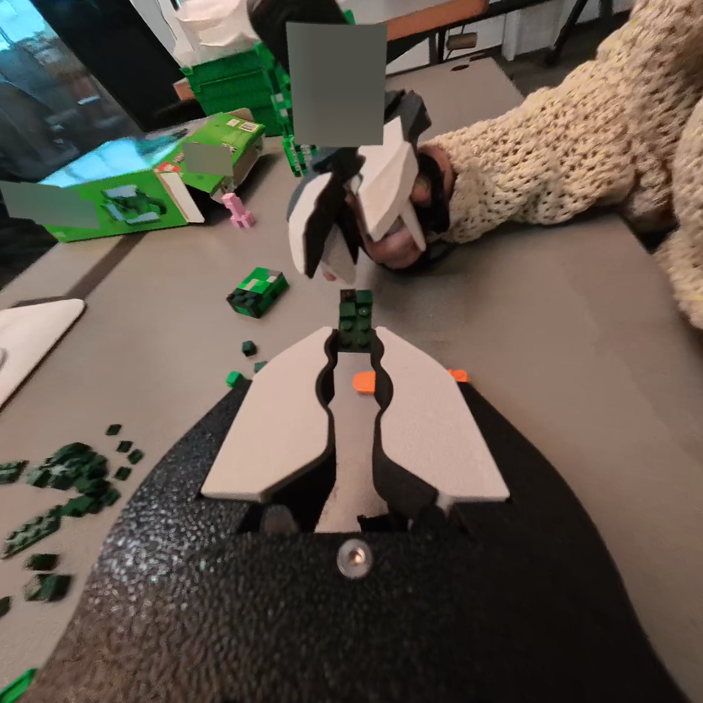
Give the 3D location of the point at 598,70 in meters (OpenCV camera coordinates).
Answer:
(0.190, -0.216, 0.229)

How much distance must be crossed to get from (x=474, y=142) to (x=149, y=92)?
146.2 centimetres

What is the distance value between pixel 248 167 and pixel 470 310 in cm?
42.9

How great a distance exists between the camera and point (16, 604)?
164 mm

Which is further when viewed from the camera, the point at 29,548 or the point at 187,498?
the point at 29,548

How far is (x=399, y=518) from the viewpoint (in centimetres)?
15.1

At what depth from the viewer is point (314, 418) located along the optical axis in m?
0.081

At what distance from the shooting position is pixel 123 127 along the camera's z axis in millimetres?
2941

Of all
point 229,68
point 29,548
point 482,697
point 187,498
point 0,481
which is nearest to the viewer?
point 482,697

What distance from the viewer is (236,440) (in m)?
0.074

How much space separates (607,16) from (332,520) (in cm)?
350.9

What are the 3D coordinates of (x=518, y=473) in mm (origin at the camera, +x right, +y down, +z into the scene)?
(38, 28, 67)

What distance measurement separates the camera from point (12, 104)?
2447 mm

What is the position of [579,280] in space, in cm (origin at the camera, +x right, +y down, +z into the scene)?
(16.8, -5.3, 21.9)

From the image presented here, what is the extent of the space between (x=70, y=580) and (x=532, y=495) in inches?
9.53

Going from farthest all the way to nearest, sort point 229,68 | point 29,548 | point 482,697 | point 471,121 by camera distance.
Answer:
point 229,68 > point 471,121 > point 29,548 > point 482,697

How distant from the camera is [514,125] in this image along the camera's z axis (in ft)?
0.790

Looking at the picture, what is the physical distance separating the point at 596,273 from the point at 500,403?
0.446 feet

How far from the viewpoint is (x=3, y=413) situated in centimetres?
26.6

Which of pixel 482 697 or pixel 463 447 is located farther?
pixel 463 447

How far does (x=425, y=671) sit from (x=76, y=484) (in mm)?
250

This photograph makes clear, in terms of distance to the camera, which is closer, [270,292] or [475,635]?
[475,635]

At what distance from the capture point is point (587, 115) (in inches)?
8.84
